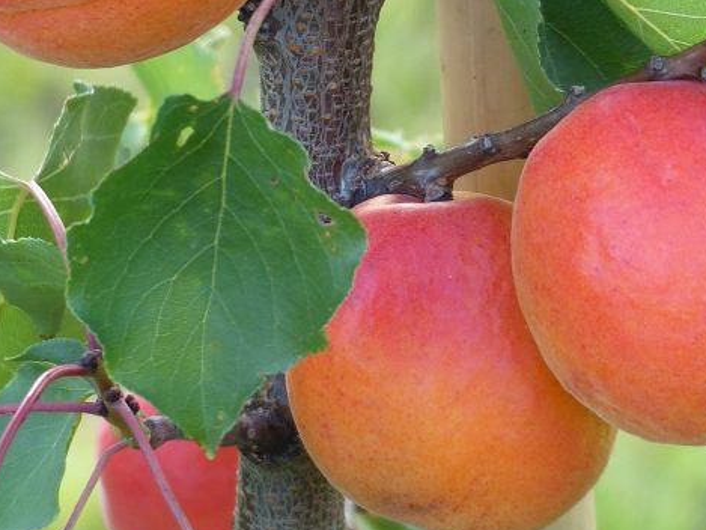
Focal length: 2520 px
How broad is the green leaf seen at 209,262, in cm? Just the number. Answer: 4.3
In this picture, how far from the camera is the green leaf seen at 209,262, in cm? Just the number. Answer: 34.0
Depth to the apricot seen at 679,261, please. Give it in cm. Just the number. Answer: 33.8
